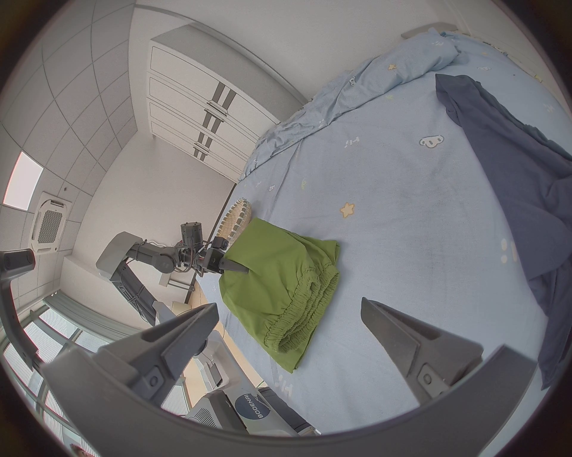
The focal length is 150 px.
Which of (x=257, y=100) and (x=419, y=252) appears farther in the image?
(x=257, y=100)

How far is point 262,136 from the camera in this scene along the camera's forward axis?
1.269m

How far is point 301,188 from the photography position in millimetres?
502

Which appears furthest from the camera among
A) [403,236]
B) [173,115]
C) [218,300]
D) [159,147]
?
[159,147]

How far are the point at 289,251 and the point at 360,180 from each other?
22.7cm

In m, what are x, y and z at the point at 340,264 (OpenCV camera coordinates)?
(0.104, 0.067, 0.276)

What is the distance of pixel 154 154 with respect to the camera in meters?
2.497

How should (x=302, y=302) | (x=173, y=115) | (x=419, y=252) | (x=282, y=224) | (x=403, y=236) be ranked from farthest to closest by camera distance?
(x=173, y=115)
(x=282, y=224)
(x=302, y=302)
(x=403, y=236)
(x=419, y=252)

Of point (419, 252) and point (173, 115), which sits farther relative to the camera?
point (173, 115)

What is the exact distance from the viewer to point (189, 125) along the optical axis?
4.837 ft

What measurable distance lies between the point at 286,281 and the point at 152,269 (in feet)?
11.857

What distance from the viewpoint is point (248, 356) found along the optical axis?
0.330 m

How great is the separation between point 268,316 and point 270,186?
0.582 m

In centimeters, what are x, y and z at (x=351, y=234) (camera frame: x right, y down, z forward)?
(12.9, 1.1, 28.6)

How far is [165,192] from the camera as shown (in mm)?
2666

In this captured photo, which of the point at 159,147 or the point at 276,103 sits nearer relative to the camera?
the point at 276,103

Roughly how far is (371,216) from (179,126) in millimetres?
2353

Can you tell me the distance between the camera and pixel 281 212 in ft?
1.730

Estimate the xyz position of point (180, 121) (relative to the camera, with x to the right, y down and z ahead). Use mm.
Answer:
(-1276, -1313, 1418)

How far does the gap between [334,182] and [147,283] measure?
3.875 metres

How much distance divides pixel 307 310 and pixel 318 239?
15.9cm

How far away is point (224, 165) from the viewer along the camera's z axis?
2.147 meters

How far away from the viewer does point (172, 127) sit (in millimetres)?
1535
